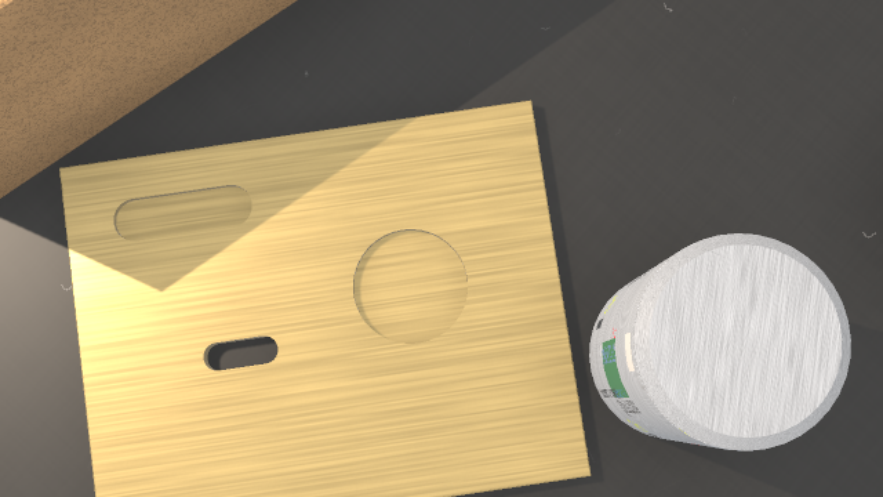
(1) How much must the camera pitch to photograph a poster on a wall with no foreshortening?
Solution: Around 83 deg
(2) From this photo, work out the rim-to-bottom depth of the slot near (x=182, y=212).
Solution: Around 0.4 centimetres
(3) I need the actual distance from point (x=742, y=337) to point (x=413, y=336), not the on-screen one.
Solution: Around 15.6 centimetres
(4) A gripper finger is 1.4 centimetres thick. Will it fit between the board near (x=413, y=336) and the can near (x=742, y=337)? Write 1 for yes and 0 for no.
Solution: 0
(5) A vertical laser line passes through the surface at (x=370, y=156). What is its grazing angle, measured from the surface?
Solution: Around 90 deg
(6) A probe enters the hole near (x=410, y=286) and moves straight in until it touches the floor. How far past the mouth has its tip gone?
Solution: Around 0.4 centimetres
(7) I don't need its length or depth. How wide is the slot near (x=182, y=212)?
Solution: Around 1.7 centimetres
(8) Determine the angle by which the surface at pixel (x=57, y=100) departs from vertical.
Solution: Around 0 deg
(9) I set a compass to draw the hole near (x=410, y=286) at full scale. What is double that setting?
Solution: Around 4.6 centimetres
